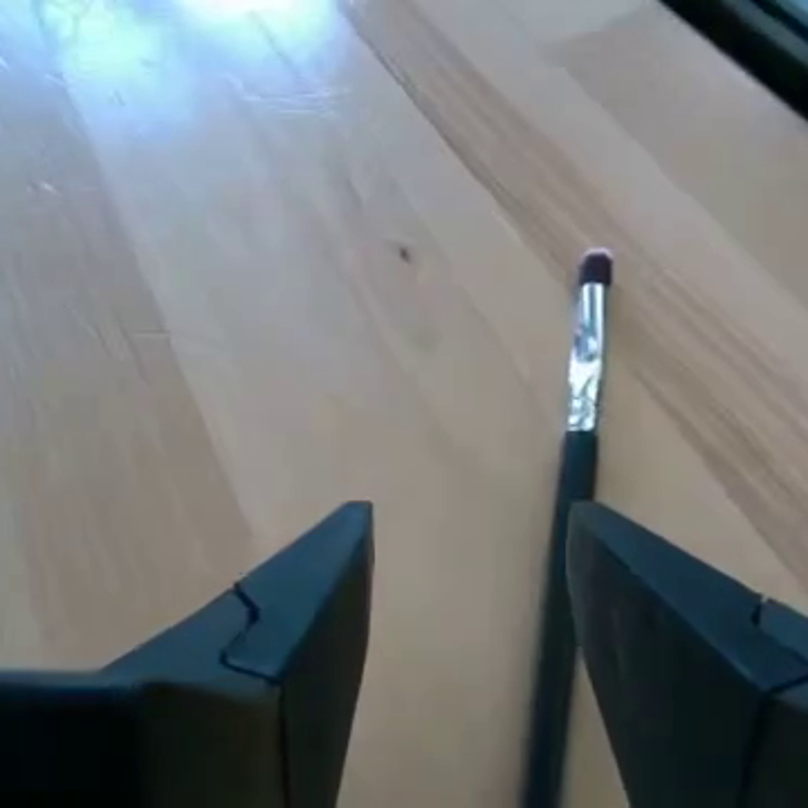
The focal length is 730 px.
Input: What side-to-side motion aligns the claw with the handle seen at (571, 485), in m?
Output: Right by 0.03 m.
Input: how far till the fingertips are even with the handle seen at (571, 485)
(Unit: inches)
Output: ~2 in.
